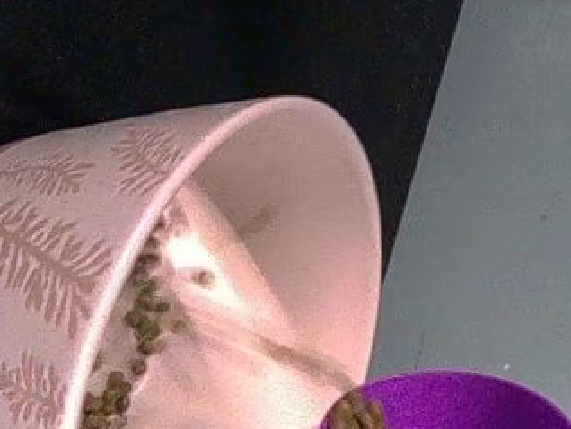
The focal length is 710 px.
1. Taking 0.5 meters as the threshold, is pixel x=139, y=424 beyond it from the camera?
No
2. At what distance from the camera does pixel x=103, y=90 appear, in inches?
8.8 inches
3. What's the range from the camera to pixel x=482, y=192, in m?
0.751 meters
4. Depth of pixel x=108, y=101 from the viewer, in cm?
22.6 centimeters
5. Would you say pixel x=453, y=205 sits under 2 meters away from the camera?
Yes
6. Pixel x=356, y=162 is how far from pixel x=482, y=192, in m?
0.585 meters
